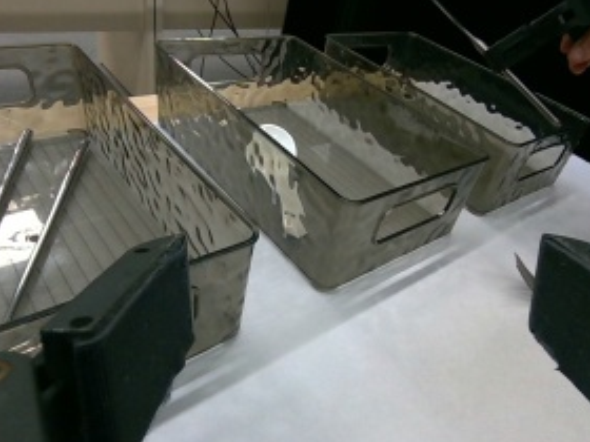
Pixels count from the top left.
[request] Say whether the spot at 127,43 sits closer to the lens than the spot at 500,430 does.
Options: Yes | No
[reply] No
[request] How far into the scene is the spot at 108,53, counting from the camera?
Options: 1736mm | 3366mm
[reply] 1736mm
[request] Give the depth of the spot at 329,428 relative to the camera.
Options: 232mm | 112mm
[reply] 232mm
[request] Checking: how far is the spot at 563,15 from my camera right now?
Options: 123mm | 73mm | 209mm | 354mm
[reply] 354mm
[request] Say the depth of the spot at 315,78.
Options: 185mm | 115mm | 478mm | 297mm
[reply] 478mm
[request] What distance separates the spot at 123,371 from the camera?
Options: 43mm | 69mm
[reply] 69mm
